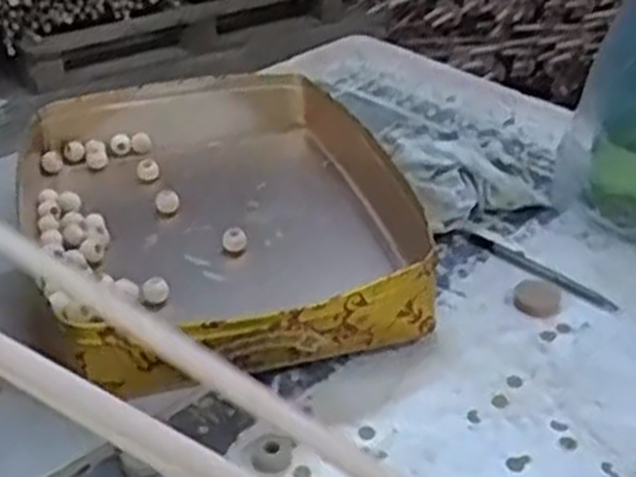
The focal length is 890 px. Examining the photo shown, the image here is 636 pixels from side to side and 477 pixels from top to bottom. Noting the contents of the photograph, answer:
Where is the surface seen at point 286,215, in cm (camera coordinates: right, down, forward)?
(-2.7, -2.0, 76.7)

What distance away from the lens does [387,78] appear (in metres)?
1.04

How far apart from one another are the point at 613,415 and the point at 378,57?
60.8cm

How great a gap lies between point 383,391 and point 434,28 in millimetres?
1048

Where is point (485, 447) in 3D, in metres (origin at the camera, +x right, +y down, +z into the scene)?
(0.106, 0.132, 0.570)

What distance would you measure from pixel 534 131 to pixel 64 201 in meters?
0.48

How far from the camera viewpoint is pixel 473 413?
23.49 inches

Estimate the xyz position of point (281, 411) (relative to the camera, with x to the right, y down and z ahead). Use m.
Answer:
(-0.013, 0.064, 0.330)

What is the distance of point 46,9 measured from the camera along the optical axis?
7.653ft

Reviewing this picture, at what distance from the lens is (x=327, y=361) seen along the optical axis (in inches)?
24.93

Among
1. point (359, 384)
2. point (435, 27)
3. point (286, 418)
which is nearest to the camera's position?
point (286, 418)

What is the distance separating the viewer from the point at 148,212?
762 mm

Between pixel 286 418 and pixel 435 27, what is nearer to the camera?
pixel 286 418

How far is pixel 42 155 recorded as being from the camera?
32.25 inches

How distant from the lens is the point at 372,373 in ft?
2.06

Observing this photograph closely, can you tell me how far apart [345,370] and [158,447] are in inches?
12.95

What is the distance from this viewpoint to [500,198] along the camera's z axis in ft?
2.59

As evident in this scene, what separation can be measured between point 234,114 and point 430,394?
390mm

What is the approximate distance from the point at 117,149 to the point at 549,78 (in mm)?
802

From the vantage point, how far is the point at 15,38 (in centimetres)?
229.2

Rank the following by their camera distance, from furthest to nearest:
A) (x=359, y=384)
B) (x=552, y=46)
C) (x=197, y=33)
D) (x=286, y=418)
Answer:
(x=197, y=33) → (x=552, y=46) → (x=359, y=384) → (x=286, y=418)

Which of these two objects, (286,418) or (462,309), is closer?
(286,418)

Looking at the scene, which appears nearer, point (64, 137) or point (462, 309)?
point (462, 309)
